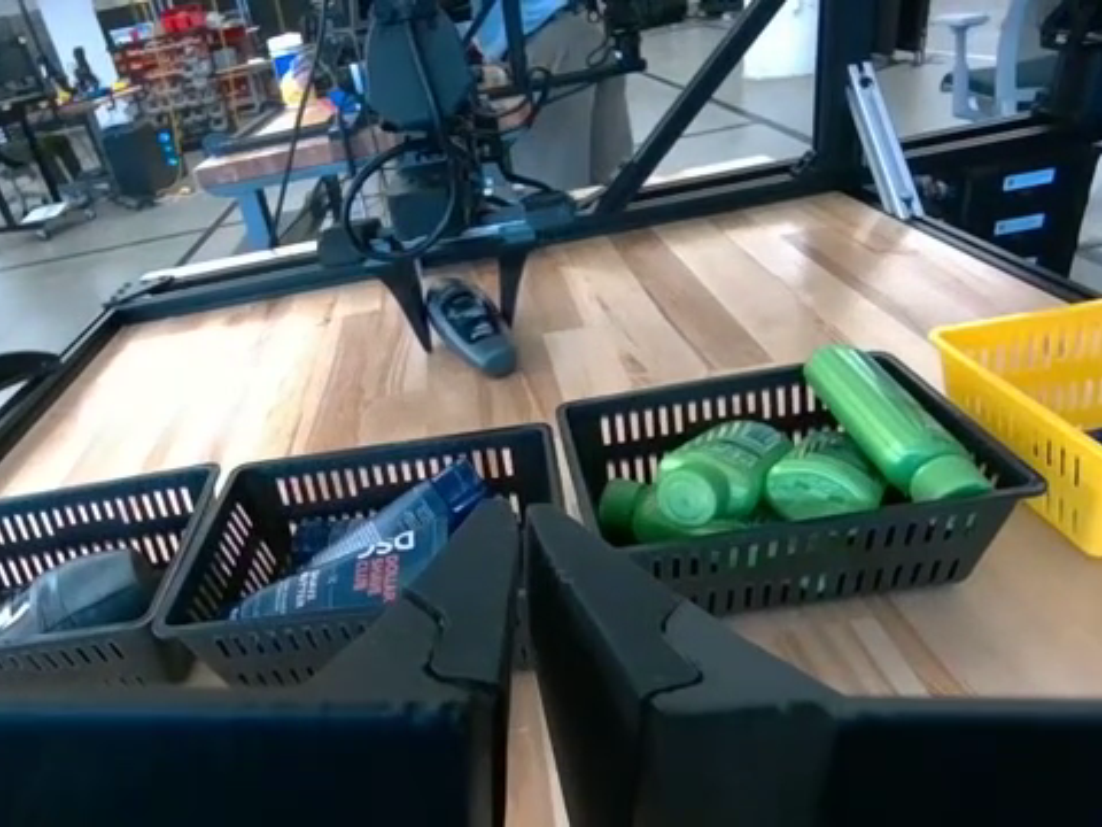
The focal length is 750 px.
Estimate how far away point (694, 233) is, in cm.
70.7
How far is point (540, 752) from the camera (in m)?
0.265
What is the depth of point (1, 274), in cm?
466.9
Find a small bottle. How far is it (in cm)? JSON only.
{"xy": [825, 483], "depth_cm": 27.5}
